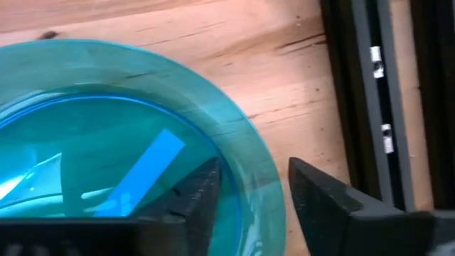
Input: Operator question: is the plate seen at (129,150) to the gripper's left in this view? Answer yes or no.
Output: yes
